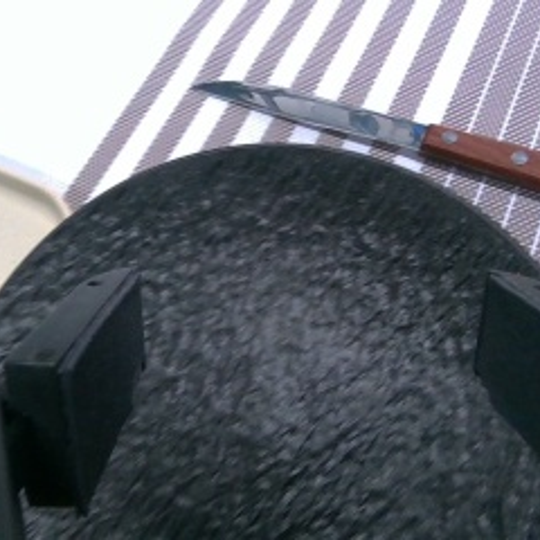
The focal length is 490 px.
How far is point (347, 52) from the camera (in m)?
0.228
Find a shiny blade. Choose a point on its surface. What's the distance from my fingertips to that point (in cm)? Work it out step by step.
Where the fingertips would meet: at (303, 298), depth ≈ 11.2 cm
Shiny blade: at (320, 113), depth ≈ 21.4 cm
Ahead = object depth − fingertip depth = 21.4 − 11.2 = 10.2 cm
Right of the fingertips ≈ 1.6 cm
Down from the fingertips ≈ -7.5 cm
Distance = √(ahead² + right² + down²) = √(10.2² + 1.6² + (-7.5)²) = 12.8 cm
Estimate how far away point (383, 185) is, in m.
0.175
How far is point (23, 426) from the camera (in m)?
0.066
